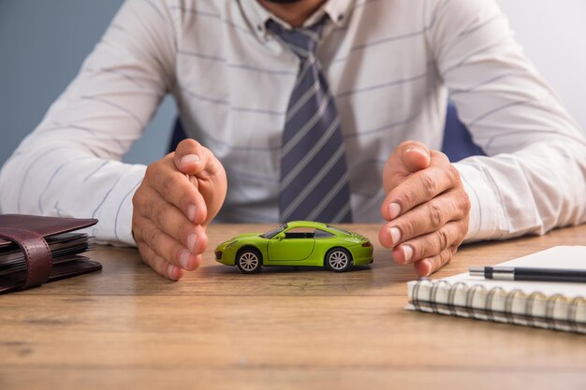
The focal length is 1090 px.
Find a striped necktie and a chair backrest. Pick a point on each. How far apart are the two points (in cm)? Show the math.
Striped necktie: pixel (312, 139), depth ≈ 131.5 cm
Chair backrest: pixel (449, 148), depth ≈ 142.3 cm
Difference in the image plane ≈ 18.1 cm
Depth difference = 142.3 - 131.5 = 10.8 cm
Distance = sqrt(difference in the image plane^2 + depth difference^2) = sqrt(18.1^2 + 10.8^2) = 21.1 cm
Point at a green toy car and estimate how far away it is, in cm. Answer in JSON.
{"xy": [296, 247], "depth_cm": 92.2}
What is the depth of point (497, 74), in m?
1.289
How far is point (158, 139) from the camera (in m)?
1.909
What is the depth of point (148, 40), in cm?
137.0
